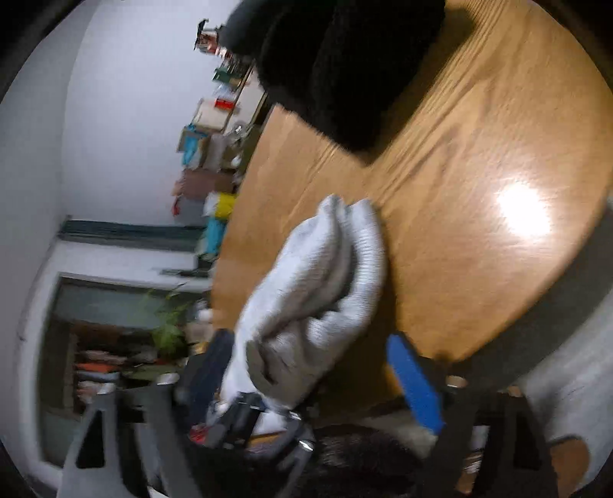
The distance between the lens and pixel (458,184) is 125 mm.
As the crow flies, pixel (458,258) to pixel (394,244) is 57 mm.
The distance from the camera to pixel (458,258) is 125 mm.
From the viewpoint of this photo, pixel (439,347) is 129 mm away.
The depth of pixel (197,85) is 1531 mm.
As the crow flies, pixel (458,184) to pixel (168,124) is 2532 mm.
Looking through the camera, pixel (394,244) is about 173 mm away.
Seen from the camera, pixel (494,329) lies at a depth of 98 mm.
